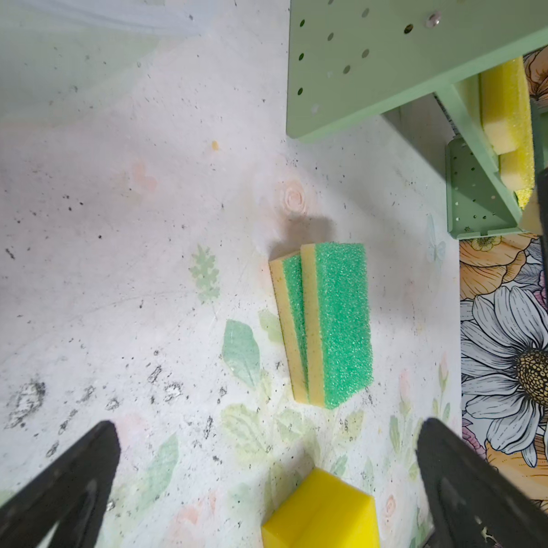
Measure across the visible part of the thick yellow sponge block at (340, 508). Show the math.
Actual size ≈ 7.2 cm
Edge pixels: (279, 508), (375, 508)
Size in pixels = 375 − 279 = 96 px
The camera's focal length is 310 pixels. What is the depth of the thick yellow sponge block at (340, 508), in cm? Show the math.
Distance = focal length × actual size ÷ size in pixels = 310 × 7.2 ÷ 96 = 23.2 cm
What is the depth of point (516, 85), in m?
0.245
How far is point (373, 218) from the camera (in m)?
0.386
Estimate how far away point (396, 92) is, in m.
0.201
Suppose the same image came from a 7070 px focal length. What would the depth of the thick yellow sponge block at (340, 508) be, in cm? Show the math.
Distance = focal length × actual size ÷ size in pixels = 7070 × 7.2 ÷ 96 = 530.2 cm
